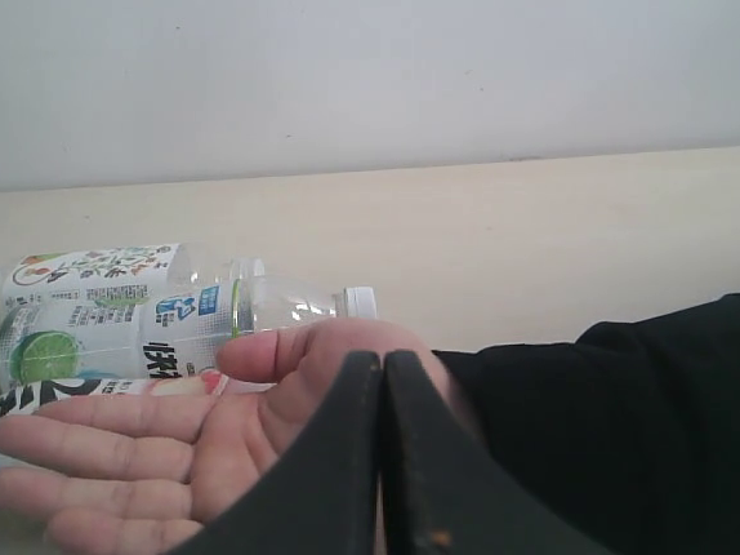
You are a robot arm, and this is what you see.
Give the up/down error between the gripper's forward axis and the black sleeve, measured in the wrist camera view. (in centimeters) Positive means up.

-6.9

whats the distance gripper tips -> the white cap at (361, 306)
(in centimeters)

27.8

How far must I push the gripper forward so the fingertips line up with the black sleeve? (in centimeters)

7.7

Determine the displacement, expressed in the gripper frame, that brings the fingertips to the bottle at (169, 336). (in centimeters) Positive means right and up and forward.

-12.2, -12.3, 23.1

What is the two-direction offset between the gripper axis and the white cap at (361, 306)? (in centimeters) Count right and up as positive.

-0.9, -11.6

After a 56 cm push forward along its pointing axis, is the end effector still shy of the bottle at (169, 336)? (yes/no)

No.

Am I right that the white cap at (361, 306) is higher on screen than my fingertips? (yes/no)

Yes.

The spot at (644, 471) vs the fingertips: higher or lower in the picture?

Lower.

